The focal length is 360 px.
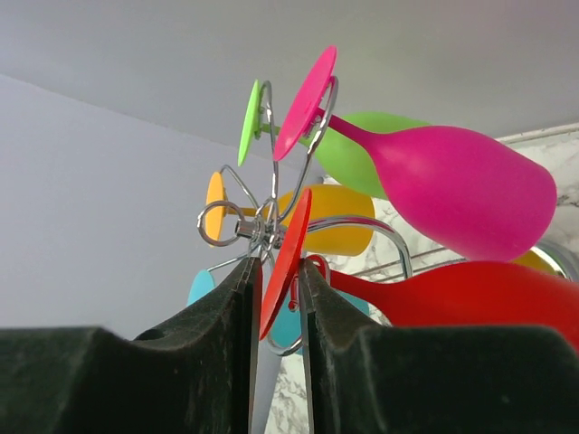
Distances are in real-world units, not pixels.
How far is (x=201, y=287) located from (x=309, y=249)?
12.4 cm

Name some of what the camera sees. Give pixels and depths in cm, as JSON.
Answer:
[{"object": "rack", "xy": [258, 226], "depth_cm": 27.1}]

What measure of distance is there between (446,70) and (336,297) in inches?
12.94

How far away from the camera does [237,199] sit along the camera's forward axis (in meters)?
0.863

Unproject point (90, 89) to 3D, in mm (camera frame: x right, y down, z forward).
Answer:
(-365, -235, 635)

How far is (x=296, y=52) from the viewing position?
375 millimetres

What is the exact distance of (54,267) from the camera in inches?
27.85

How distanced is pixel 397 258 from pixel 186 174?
19.77 inches

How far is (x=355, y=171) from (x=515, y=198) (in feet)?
0.444

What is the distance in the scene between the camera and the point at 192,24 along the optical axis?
35.5cm

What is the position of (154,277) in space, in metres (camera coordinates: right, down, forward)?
(-0.307, 0.128, 0.785)

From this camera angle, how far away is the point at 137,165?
2.526 ft

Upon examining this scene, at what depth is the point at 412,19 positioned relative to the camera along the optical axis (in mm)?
282

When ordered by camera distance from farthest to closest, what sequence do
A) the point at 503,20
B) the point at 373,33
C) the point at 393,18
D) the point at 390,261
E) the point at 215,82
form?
the point at 390,261 > the point at 215,82 > the point at 373,33 > the point at 393,18 > the point at 503,20

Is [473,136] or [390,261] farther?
[390,261]

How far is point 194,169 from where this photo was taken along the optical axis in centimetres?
82.0

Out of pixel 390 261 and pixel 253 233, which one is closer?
pixel 253 233

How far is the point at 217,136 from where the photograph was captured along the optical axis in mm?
775
